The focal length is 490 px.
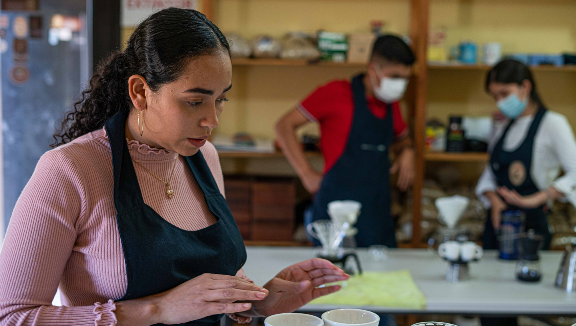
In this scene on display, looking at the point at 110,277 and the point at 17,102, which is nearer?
the point at 110,277

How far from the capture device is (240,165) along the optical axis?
405cm

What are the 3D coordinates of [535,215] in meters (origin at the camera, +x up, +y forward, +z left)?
(-0.28, 2.62, -1.33)

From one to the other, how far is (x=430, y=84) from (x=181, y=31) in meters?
3.22

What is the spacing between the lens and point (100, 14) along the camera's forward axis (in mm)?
2273

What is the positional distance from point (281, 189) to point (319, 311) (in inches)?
76.8

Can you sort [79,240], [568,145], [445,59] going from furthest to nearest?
[445,59], [568,145], [79,240]

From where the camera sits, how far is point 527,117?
109 inches

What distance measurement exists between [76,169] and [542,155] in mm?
2475

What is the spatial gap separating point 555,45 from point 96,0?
3.47 m

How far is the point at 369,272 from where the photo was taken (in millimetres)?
2047

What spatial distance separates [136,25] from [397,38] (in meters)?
1.87

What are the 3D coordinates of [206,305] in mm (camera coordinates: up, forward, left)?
(-298, 1026, 170)

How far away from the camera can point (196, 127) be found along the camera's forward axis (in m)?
1.12

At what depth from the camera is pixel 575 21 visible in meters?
3.93

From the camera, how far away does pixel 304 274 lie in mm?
1355

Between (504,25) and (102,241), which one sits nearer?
(102,241)

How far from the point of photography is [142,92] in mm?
1130

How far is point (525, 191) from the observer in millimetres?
2691

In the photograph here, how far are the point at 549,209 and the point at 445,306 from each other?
144 centimetres

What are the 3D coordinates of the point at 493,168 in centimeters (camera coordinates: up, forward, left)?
(-3, 285, -120)

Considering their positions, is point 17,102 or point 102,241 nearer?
point 102,241

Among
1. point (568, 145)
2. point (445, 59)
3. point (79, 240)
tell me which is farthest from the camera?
point (445, 59)
